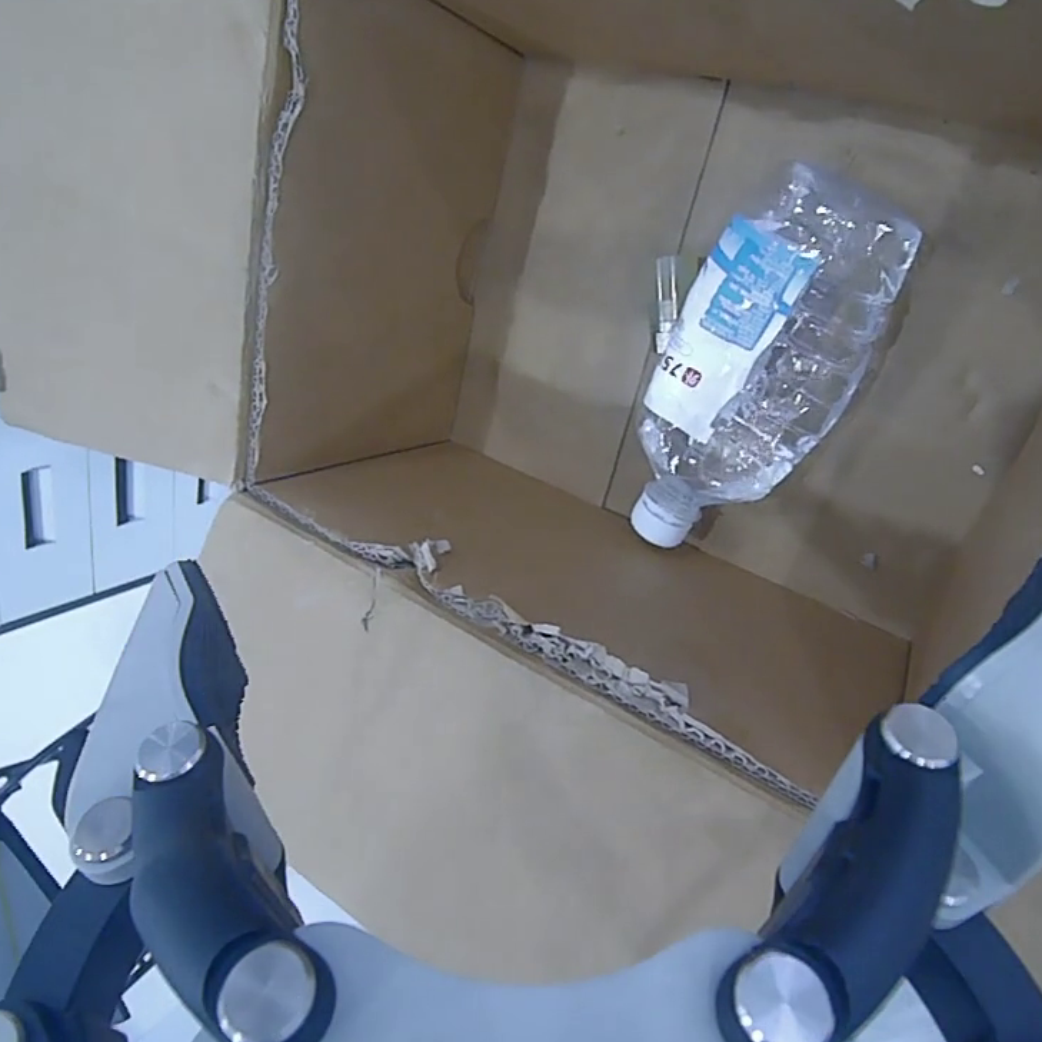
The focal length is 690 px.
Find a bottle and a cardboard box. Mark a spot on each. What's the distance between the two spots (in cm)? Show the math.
Bottle: at (779, 333), depth: about 29.3 cm
Cardboard box: at (340, 182), depth: about 29.9 cm
Gap across the image: about 20.5 cm
Depth gap = 29.9 - 29.3 = 0.6 cm
Straight-line distance = sqrt(gap across the image^2 + depth gap^2) = sqrt(20.5^2 + 0.6^2) = 20.5 cm
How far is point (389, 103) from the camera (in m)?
0.30
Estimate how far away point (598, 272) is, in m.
0.38
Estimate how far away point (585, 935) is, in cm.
22.6
